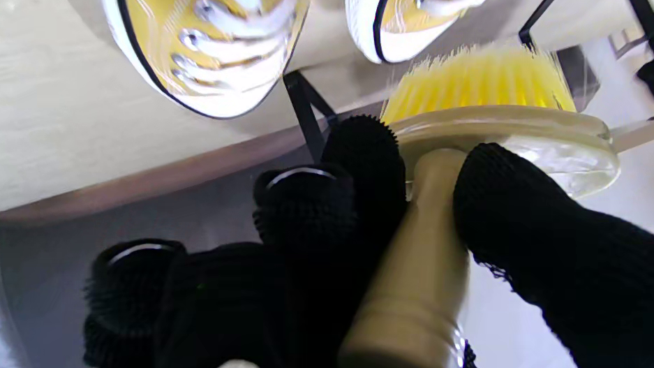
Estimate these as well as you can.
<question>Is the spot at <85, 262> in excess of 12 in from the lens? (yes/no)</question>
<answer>yes</answer>
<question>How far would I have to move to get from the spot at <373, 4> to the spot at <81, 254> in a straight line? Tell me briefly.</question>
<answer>Straight line: 16.1 in.</answer>
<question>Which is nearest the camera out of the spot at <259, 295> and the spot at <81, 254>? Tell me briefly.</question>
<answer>I'd say the spot at <259, 295>.</answer>
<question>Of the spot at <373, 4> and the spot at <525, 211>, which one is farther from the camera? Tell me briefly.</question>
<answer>The spot at <373, 4> is more distant.</answer>
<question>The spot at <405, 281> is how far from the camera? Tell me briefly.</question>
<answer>The depth is 2.7 in.</answer>
